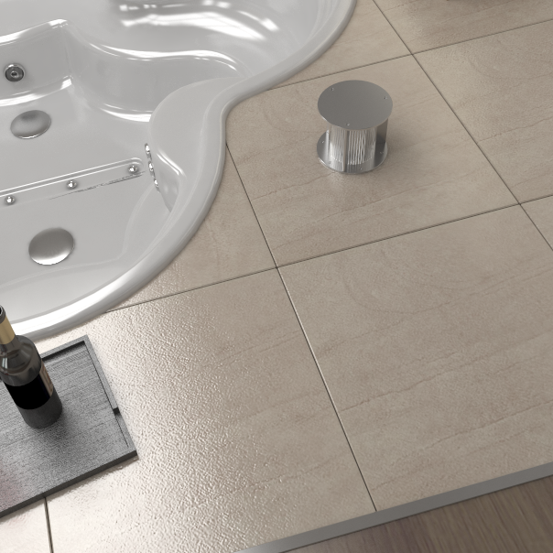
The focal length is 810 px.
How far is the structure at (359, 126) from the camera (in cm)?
170.4
